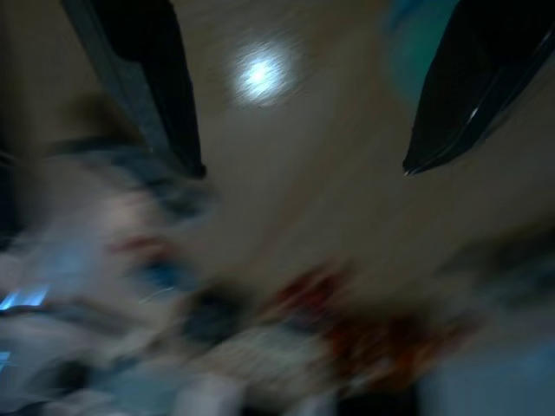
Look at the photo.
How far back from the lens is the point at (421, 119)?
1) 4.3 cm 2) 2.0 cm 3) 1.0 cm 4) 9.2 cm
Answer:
4)
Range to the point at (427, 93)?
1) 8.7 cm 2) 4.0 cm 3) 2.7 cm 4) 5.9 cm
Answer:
1)
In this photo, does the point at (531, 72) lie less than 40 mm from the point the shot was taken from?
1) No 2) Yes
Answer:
1)
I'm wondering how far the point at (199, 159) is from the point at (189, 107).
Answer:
1.9 cm
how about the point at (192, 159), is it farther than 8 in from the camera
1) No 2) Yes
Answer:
1)
